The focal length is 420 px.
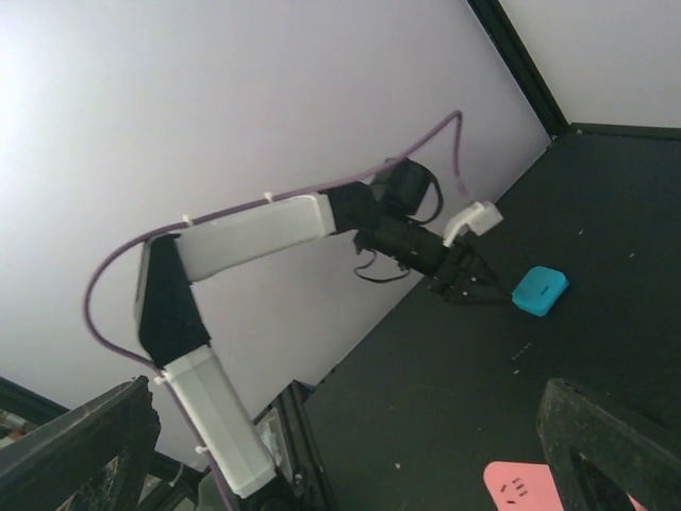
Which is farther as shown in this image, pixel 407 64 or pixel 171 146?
pixel 407 64

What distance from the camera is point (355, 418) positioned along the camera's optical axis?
2.192 ft

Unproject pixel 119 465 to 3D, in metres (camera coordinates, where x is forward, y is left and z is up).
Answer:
(0.083, 0.043, -0.042)

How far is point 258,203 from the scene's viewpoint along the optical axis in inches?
18.76

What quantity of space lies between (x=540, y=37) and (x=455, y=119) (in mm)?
183

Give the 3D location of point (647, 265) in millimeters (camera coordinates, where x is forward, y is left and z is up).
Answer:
(490, -370, -10)

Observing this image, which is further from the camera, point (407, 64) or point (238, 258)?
point (407, 64)

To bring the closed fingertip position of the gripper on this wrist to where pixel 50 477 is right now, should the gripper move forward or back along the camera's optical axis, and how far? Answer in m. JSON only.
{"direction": "back", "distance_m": 0.033}

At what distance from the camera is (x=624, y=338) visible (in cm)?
45.7

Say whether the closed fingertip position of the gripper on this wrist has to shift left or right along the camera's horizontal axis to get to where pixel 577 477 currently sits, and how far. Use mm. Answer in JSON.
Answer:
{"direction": "right", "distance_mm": 44}

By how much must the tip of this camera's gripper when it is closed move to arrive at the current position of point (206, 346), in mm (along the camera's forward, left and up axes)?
(354, 143, -64)

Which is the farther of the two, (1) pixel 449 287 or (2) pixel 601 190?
(2) pixel 601 190

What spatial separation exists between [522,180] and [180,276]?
2.030 feet

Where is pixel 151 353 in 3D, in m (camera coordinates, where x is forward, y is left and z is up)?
(0.413, 0.184, -0.097)

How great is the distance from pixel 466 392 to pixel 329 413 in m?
0.265

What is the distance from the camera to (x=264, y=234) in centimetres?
46.7

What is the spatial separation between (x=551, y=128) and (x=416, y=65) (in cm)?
31.2

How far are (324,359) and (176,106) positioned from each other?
547 millimetres

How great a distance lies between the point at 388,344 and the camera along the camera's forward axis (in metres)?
0.725

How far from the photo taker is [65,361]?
0.725 m

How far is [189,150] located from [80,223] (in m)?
0.208

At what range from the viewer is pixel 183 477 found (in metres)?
0.878

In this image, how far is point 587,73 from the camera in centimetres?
66.0

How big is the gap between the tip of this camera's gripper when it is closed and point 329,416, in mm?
666

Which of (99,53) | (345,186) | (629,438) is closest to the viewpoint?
(629,438)

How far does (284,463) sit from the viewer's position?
2.347ft

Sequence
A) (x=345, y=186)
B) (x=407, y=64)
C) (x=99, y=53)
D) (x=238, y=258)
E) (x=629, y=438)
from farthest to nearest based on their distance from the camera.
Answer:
(x=407, y=64), (x=99, y=53), (x=345, y=186), (x=238, y=258), (x=629, y=438)
